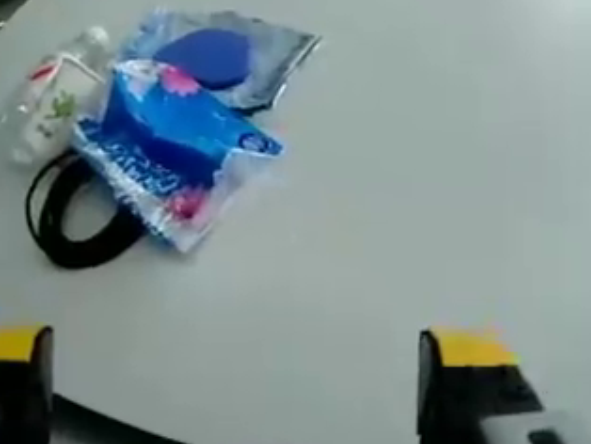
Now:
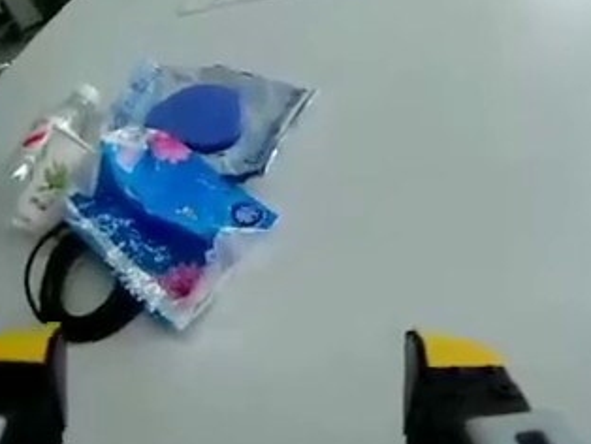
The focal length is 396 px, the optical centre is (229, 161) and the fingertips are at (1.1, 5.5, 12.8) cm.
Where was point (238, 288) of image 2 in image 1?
[243, 213]
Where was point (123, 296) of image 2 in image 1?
[126, 219]
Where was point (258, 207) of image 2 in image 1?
[264, 138]
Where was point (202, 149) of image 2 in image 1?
[211, 86]
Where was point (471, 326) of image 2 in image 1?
[467, 291]
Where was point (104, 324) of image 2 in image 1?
[105, 249]
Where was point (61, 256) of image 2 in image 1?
[63, 184]
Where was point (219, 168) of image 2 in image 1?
[227, 102]
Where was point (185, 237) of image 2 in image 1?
[193, 158]
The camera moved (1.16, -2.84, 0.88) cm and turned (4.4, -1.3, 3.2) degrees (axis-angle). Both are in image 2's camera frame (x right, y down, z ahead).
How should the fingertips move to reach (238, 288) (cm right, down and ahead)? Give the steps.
In image 1: (243, 213)
Lens distortion: too large to triangulate
Depth ≈ 24.8 cm
Right of the camera ≈ 0.6 cm
Down from the camera ≈ 8.3 cm
Offset = (right, down, depth) − fingertips = (0.6, 8.3, 24.8) − (1.1, 5.5, 12.8) = (-0.5, 2.8, 12.0) cm
Between the fingers? no
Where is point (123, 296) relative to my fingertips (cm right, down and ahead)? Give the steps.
In image 1: (126, 219)
Lens distortion: too large to triangulate
Depth ≈ 26.3 cm
Right of the camera ≈ -7.5 cm
Down from the camera ≈ 9.6 cm
Offset = (right, down, depth) − fingertips = (-7.5, 9.6, 26.3) − (1.1, 5.5, 12.8) = (-8.6, 4.1, 13.5) cm
Between the fingers? no
